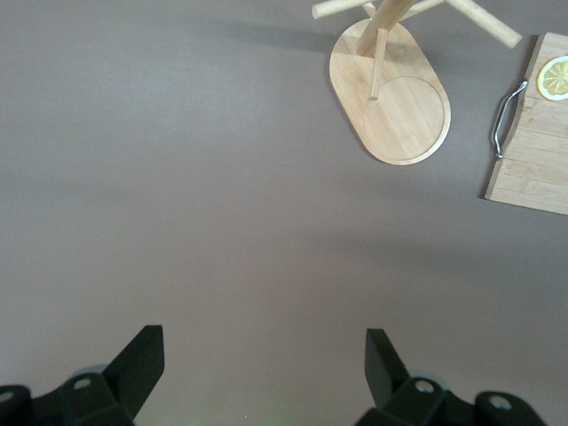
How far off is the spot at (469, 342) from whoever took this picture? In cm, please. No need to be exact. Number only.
60

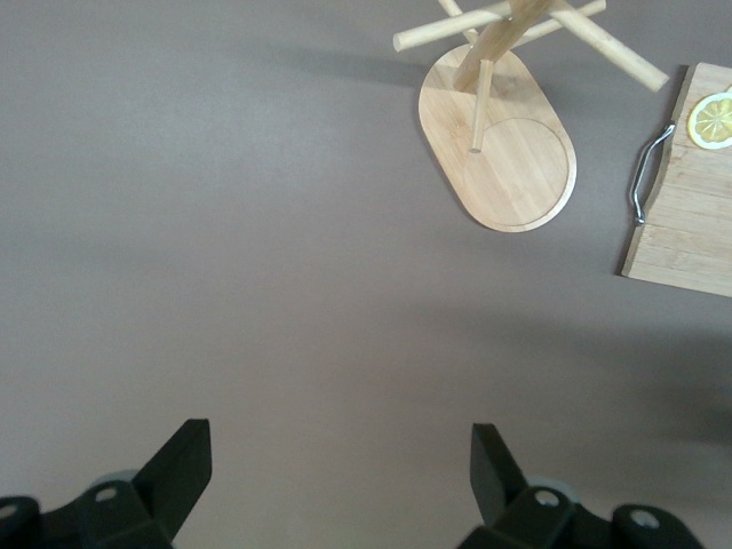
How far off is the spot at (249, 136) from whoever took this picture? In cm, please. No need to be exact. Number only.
52

